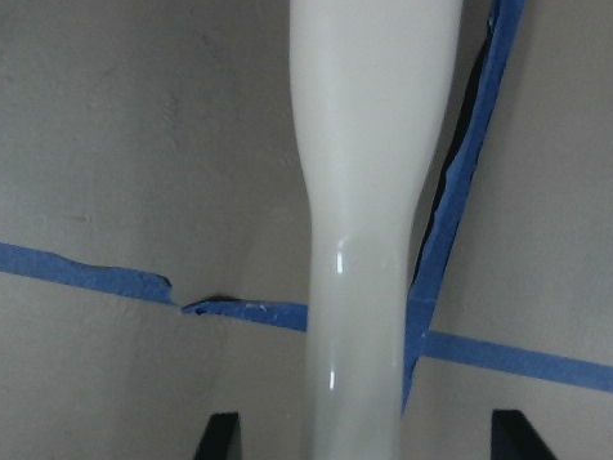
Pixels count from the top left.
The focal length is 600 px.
**Question:** For this image, determine the depth of point [40, 241]. No need to be exact.
**Answer:** 20 centimetres from the camera.

**Question:** For this image, determine the depth of point [341, 97]. No need to be exact.
**Answer:** 13 centimetres from the camera.

**Question:** For this image, determine the depth of point [193, 389]. No need to be exact.
**Answer:** 21 centimetres from the camera.

**Question:** For this image, determine the depth of point [113, 322]. No need to be exact.
**Answer:** 21 centimetres from the camera.

**Question:** For this image, determine the depth of point [506, 164]. No need to be exact.
**Answer:** 19 centimetres from the camera.

**Question:** For this image, determine the depth of point [510, 90]. No need to be exact.
**Answer:** 18 centimetres from the camera.

**Question:** Give me the range from the camera to point [430, 21]. No need to be exact.
**Answer:** 13 centimetres or so.

